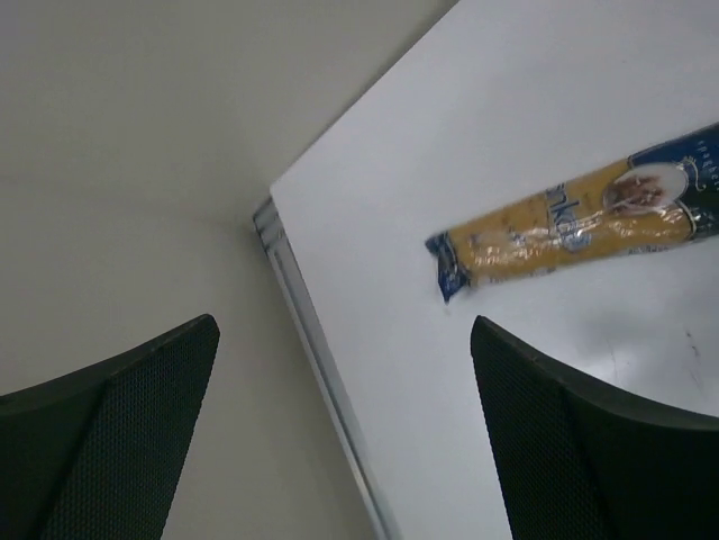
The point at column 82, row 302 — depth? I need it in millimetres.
It's roughly 408 mm from the lens.
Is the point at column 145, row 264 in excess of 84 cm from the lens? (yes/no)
no
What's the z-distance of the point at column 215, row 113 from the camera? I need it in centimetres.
It's 46.9 cm away.
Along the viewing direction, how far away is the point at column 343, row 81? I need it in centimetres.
It's about 50.2 cm away.
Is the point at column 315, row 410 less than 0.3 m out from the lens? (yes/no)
no
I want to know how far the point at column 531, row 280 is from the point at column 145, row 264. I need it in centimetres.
Best guess: 40.1 cm.
